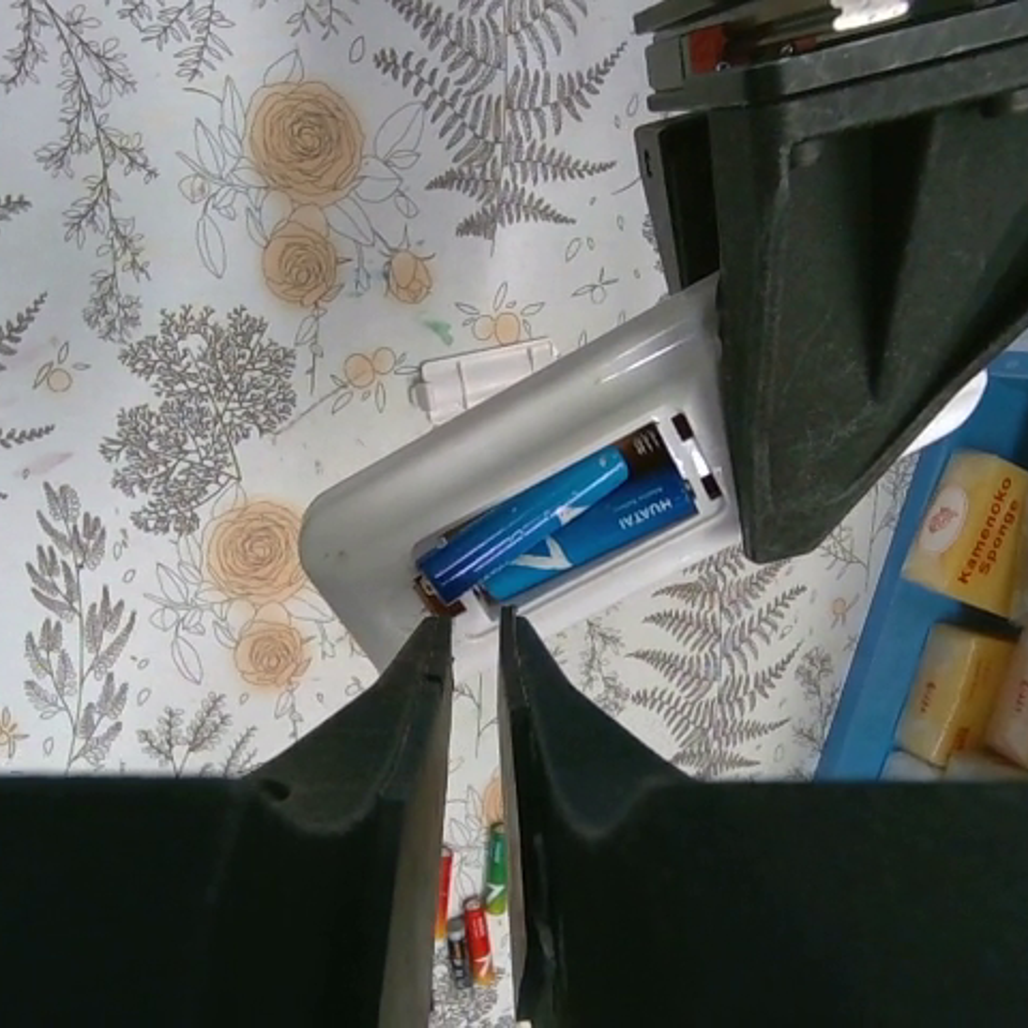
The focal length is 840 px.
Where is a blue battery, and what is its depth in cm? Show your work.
Position in the image: (656, 502)
Endpoints: (483, 586), (686, 485)
Apparent size = sqrt((686 - 483)**2 + (586 - 485)**2) = 227 px
Actual size ~ 4.3 cm
Depth = focal length * actual size / apparent size = 840 * 4.3 / 227 = 15.9 cm
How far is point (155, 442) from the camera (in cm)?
29.4
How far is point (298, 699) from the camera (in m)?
0.337
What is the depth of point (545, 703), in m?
0.101
